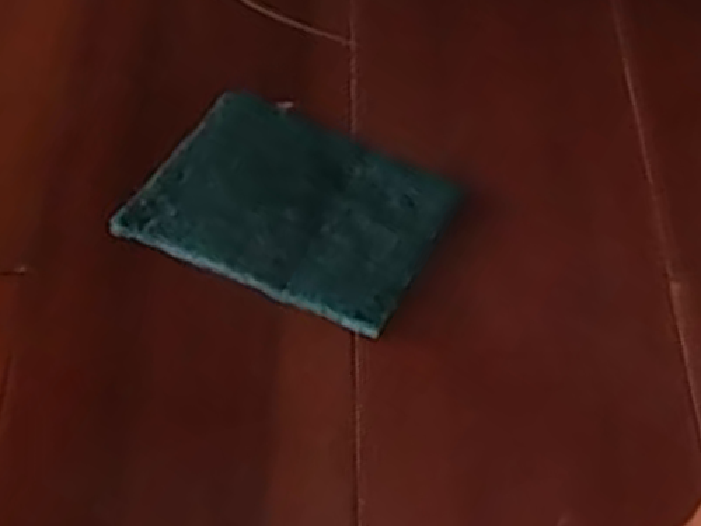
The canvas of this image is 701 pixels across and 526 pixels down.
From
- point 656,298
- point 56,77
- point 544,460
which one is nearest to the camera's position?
point 544,460

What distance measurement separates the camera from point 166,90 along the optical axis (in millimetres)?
454

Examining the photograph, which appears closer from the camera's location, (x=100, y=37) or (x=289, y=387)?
(x=289, y=387)

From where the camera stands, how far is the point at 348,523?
35.4cm

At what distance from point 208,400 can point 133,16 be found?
198 mm

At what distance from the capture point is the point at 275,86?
46.2 cm

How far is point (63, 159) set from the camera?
0.435m

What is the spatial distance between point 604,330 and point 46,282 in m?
0.215

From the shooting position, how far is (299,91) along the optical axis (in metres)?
0.461

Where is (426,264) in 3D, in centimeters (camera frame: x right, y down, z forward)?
(3.0, 0.1, 40.7)

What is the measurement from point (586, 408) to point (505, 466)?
40mm

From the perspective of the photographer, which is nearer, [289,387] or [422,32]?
[289,387]

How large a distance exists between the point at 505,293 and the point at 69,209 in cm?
17.7

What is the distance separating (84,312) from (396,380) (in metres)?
0.120

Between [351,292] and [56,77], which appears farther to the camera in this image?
[56,77]

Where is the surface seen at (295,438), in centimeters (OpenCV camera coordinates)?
(-2.0, 6.2, 37.0)

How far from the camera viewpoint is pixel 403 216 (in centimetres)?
41.9

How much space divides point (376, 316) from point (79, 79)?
175 mm

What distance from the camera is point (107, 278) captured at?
1.323 ft

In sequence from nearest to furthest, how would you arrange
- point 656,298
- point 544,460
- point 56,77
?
point 544,460
point 656,298
point 56,77

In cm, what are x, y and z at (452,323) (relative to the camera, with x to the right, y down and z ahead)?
(3.9, 2.3, 39.3)

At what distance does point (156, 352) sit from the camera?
0.386m

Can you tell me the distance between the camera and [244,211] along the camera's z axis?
0.418 metres
